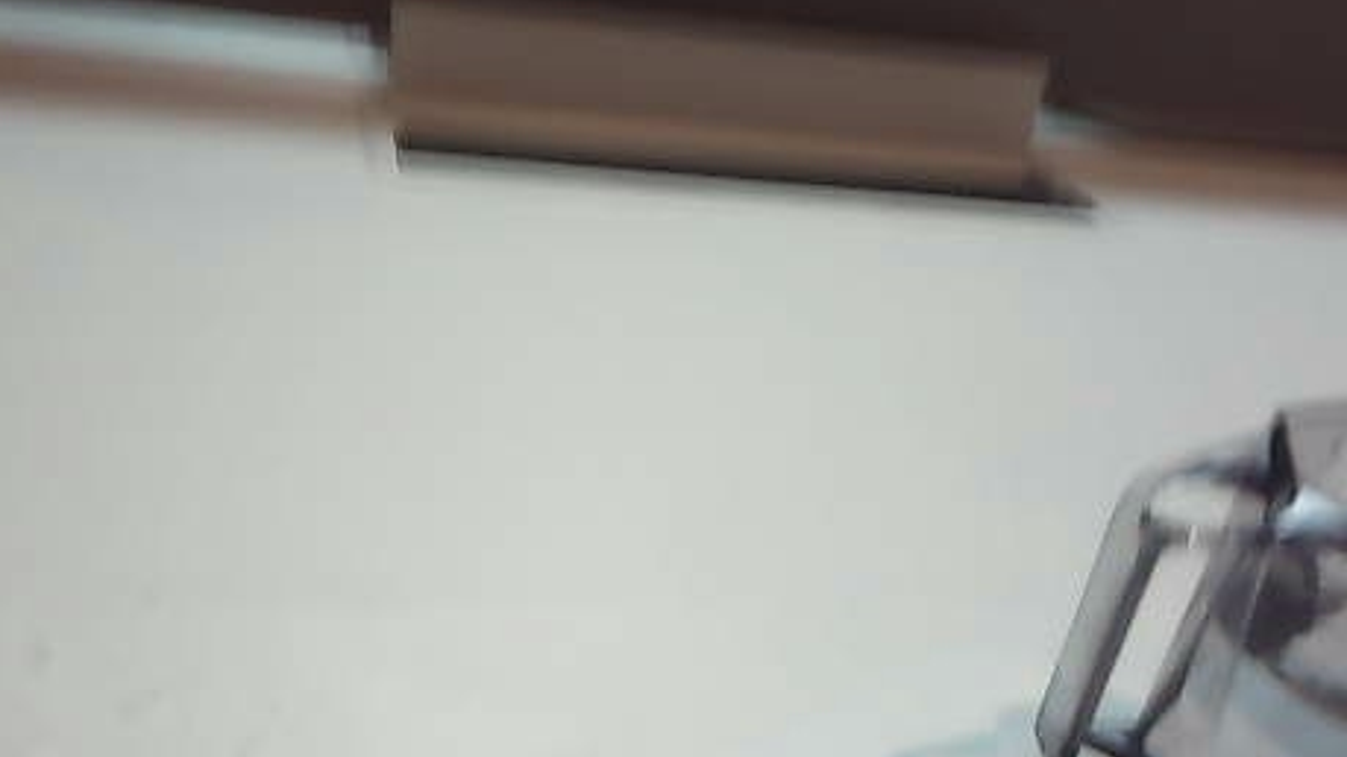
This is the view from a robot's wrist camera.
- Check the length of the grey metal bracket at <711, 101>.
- Approximately 375 mm
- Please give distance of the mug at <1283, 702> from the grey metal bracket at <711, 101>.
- Approximately 539 mm
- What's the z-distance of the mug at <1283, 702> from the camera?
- Approximately 270 mm
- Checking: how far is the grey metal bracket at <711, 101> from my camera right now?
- Approximately 731 mm
